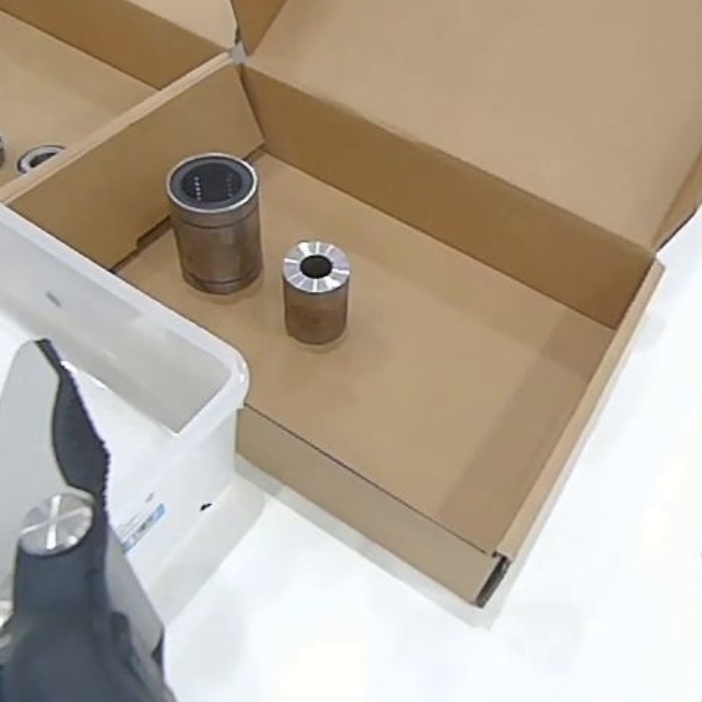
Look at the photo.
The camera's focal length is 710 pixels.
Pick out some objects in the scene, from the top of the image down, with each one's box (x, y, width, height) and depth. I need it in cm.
metal cylinder: [166, 153, 97, 141]; 41.7 cm
metal cylinder: [282, 241, 69, 104]; 40.5 cm

